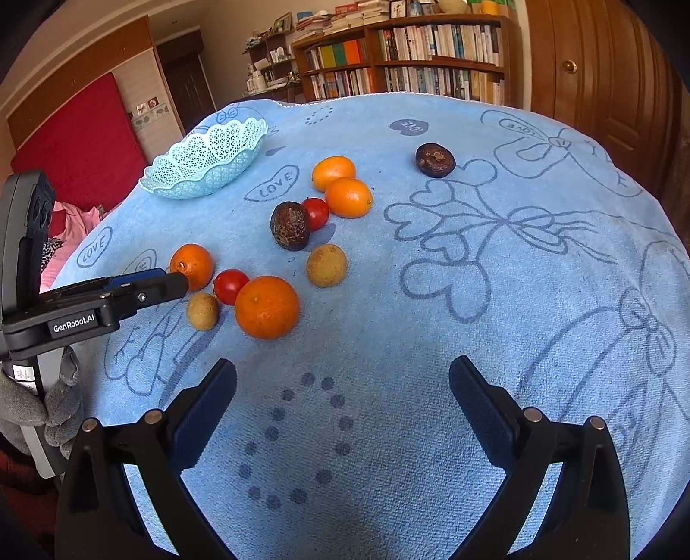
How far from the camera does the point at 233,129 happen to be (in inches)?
15.21

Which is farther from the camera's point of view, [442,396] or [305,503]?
[442,396]

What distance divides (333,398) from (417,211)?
6.46 inches

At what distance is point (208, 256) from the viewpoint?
201mm

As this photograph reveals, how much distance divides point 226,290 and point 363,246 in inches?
4.15

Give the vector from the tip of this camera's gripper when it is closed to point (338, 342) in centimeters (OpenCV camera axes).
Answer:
(-0.3, -0.3, 2.1)

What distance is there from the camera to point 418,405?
0.117 m

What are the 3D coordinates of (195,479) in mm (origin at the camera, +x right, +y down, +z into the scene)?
(-80, 107, 99)

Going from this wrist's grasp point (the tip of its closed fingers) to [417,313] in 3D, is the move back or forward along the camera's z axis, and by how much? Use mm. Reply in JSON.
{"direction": "forward", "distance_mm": 24}

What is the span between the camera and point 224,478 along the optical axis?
0.328ft

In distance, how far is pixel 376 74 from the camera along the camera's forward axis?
1.209 meters

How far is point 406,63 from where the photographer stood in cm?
103.7

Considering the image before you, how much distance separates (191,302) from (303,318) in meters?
0.083

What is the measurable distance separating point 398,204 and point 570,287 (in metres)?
0.162

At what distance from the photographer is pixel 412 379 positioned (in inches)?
5.02

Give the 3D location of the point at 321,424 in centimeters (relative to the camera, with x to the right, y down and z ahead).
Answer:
(-1.0, 7.0, 11.9)

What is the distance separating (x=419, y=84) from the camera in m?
1.117

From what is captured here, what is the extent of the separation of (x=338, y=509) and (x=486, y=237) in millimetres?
201

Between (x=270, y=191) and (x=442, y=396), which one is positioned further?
(x=270, y=191)

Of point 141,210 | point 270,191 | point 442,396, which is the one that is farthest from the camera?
point 141,210

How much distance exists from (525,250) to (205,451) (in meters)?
0.252

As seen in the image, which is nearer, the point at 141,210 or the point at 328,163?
the point at 328,163

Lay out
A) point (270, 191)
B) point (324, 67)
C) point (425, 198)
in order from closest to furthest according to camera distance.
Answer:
1. point (425, 198)
2. point (270, 191)
3. point (324, 67)

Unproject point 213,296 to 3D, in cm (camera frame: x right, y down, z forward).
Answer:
(-10.3, 0.9, 19.4)

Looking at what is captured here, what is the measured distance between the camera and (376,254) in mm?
191

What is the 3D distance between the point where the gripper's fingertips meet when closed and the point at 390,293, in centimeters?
5.6

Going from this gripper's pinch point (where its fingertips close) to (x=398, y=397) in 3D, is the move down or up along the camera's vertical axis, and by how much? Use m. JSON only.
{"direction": "down", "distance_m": 0.020}
